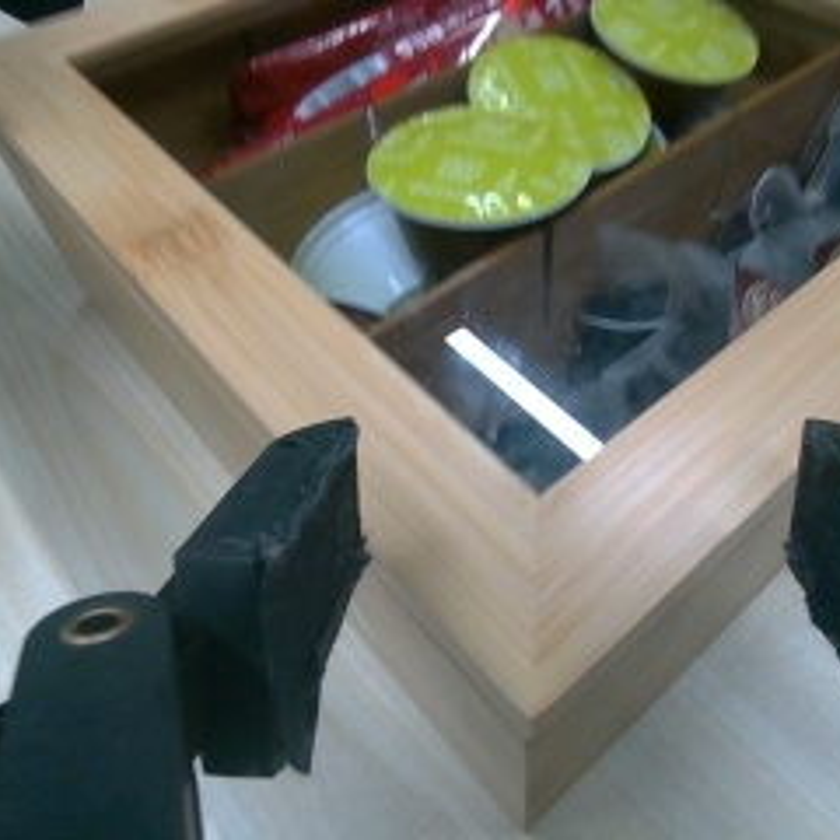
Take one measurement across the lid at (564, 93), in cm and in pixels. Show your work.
True size ~ 5.1 cm
Edges: (489, 52), (645, 137)
Apparent size = sqrt((645 - 489)**2 + (137 - 52)**2) = 178 px
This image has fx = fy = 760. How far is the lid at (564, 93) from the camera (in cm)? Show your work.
Distance from the camera = focal length * true size / apparent size = 760 * 5.1 / 178 = 21.8 cm
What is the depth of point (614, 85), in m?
0.220
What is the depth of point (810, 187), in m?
0.207
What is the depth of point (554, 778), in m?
0.146
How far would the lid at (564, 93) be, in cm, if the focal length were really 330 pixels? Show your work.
Distance from the camera = focal length * true size / apparent size = 330 * 5.1 / 178 = 9.5 cm
